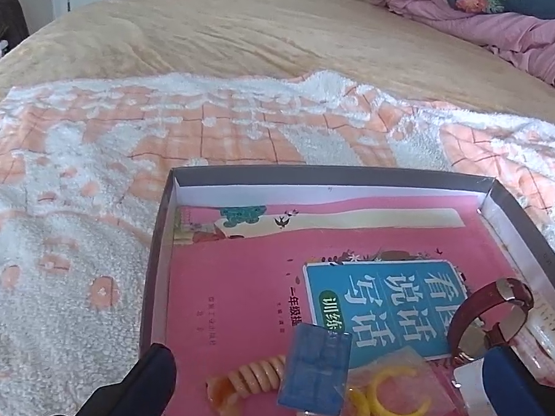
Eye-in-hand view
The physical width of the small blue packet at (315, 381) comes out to 3.0 cm.
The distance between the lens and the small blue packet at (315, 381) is 17.1 cm.
